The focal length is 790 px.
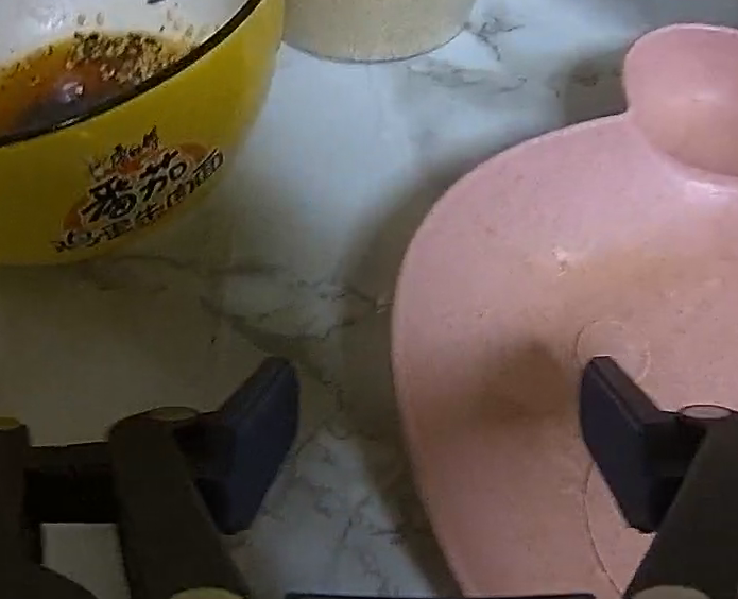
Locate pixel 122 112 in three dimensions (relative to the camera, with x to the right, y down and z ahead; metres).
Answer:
(-0.049, -0.035, 0.147)

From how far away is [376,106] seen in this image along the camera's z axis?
24.5cm

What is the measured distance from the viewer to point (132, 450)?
3.69 inches

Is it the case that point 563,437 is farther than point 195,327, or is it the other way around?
point 195,327

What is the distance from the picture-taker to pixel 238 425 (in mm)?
104

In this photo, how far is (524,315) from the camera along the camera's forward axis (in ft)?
0.615

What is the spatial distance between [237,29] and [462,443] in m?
0.098

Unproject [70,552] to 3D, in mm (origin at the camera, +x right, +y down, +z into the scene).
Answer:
(-68, 59, 168)

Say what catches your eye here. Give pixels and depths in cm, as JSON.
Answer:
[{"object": "dirty yellow bowl", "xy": [45, 70], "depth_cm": 22.6}]

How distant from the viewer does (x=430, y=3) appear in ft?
0.789

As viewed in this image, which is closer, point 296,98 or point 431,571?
point 431,571

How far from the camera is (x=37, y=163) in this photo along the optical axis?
146 mm

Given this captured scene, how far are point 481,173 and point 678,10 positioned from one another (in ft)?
0.362

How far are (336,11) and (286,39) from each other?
0.091ft

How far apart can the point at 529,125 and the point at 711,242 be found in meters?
0.070

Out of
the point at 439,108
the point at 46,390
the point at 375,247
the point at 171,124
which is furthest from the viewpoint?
the point at 439,108

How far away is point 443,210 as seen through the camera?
7.22 inches

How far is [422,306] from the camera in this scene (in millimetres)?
174
